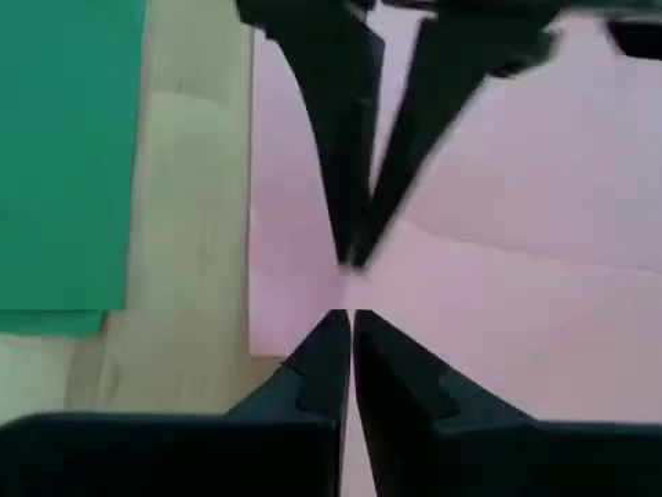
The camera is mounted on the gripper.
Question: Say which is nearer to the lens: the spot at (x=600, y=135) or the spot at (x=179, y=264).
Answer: The spot at (x=179, y=264).

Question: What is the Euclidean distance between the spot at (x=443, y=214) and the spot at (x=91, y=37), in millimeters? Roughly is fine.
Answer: About 210mm.

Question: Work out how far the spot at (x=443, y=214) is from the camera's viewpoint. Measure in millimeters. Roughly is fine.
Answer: About 262mm.

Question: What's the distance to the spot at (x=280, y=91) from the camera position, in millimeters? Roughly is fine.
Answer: About 245mm.

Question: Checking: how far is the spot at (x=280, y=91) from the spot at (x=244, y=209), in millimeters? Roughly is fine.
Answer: About 70mm.

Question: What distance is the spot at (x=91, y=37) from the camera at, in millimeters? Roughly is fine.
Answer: About 220mm.

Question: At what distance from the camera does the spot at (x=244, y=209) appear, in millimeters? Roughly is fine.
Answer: About 229mm.

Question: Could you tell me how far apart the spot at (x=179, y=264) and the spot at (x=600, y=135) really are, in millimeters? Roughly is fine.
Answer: About 283mm.

